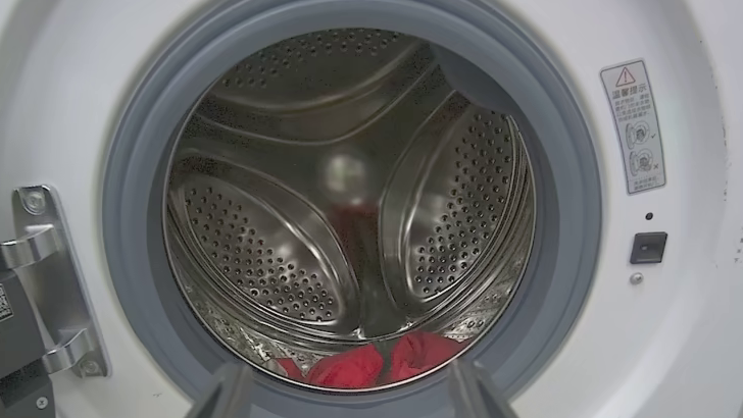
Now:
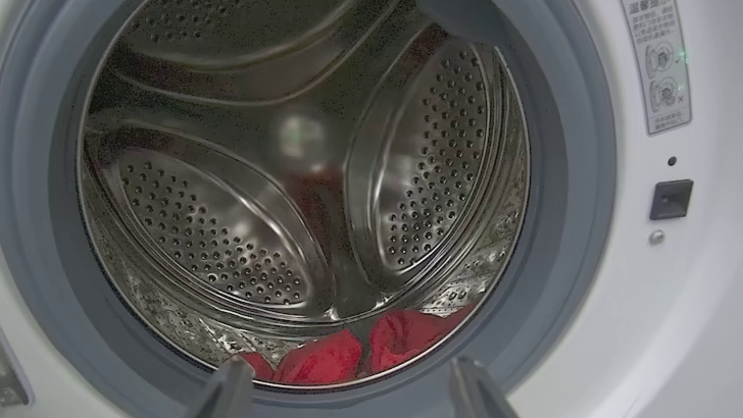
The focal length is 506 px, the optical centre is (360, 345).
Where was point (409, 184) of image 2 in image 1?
[439, 220]
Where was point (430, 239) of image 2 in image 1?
[454, 271]
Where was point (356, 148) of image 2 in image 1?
[392, 186]
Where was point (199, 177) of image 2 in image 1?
[252, 203]
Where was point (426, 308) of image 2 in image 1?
[445, 333]
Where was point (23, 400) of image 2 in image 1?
[104, 372]
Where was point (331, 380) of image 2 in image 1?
[354, 386]
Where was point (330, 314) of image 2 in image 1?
[357, 333]
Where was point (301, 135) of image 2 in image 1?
[345, 172]
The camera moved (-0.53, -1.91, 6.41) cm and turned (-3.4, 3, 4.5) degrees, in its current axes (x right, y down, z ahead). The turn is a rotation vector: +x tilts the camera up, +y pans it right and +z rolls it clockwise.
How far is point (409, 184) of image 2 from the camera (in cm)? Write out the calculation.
Same point in image 1: (439, 220)
Lens distortion: small
Corrected for the turn = (439, 220) rotated by (3.4, -3, -4.5) degrees = (402, 184)
Shift in x = 402 - 409 = -7 px, too small to triangulate
Estimated depth: about 66.1 cm
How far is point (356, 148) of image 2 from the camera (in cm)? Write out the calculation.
Same point in image 1: (392, 186)
Lens distortion: small
Corrected for the turn = (392, 186) rotated by (3.4, -3, -4.5) degrees = (352, 152)
Shift in x = 352 - 356 = -4 px, too small to triangulate
Estimated depth: about 63.0 cm
